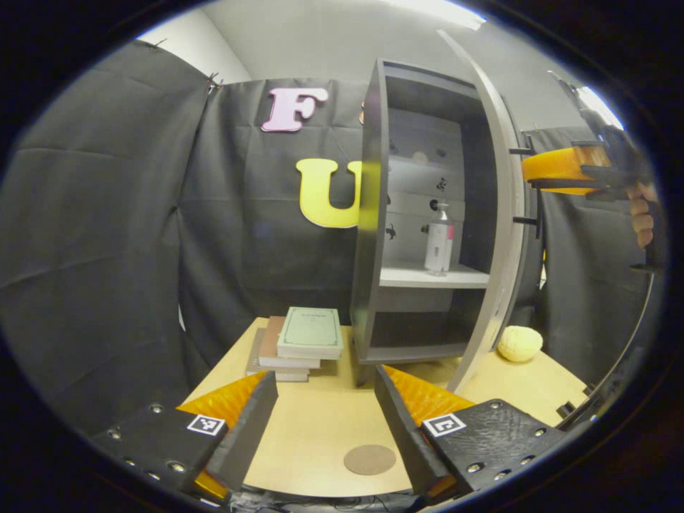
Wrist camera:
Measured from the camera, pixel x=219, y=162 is 32.2 inches away.
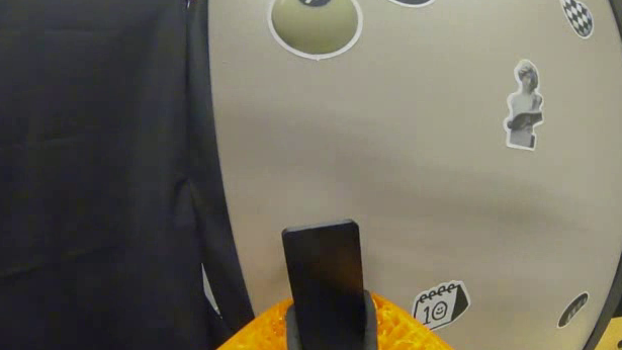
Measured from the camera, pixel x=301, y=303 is 4.4 inches away.
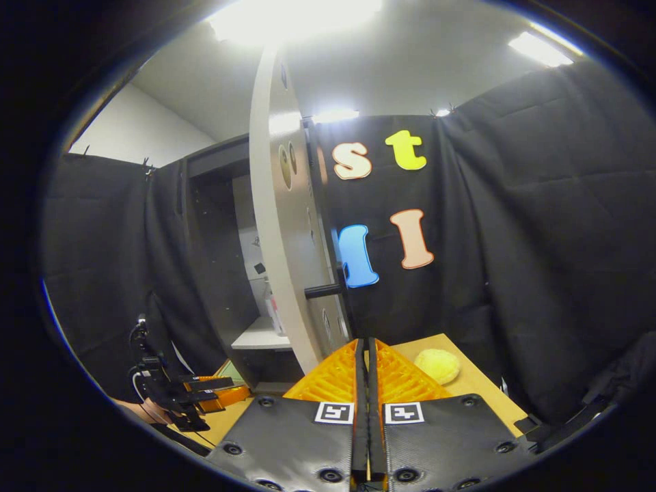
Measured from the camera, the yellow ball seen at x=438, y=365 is 20.8 inches away.
